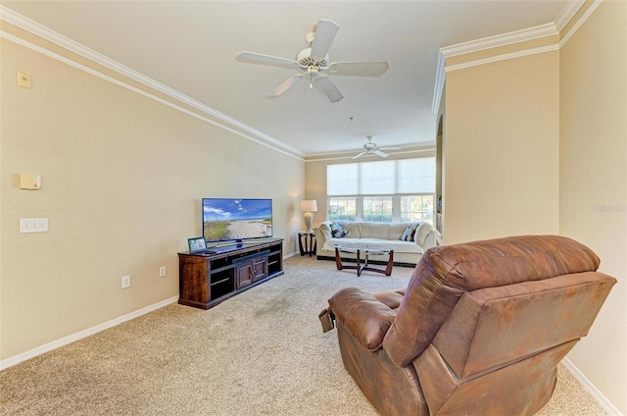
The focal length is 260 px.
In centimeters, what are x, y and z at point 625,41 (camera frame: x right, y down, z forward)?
(171, -91, 145)

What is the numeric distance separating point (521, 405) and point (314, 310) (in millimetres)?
2003

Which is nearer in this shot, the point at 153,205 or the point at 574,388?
the point at 574,388

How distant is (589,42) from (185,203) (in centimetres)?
406

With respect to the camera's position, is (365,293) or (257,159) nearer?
(365,293)

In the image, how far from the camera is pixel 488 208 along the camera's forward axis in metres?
2.31

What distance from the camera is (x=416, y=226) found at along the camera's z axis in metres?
5.52

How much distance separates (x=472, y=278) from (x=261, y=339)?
6.68 feet

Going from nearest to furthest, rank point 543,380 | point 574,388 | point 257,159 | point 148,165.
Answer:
point 543,380
point 574,388
point 148,165
point 257,159

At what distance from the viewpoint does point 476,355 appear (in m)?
0.92

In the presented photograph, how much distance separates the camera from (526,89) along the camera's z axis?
221 cm

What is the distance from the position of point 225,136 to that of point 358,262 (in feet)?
10.0

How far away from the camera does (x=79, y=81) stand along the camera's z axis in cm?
243

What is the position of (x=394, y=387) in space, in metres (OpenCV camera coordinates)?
(0.39, 0.85, 1.26)

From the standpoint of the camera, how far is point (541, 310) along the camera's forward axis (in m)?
0.95

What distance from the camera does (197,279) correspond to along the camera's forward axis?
3.15 m

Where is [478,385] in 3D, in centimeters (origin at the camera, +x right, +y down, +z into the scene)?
(66, 70, 105)

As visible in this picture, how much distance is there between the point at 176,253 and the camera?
336cm

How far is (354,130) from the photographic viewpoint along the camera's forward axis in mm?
4984

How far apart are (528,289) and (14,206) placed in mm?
3252

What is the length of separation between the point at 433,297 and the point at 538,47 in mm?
2509

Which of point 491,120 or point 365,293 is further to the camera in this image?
point 491,120

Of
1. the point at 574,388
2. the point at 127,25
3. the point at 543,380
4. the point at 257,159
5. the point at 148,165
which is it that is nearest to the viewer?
the point at 543,380
